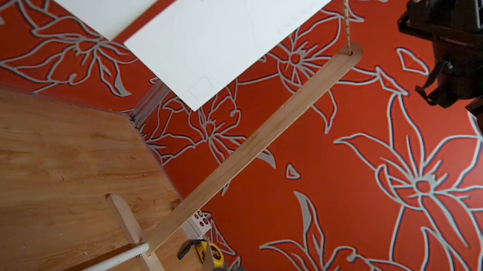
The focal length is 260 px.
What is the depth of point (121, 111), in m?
0.792
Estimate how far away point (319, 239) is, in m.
0.646
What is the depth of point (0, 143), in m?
0.402
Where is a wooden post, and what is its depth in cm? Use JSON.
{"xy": [339, 65], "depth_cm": 35.4}
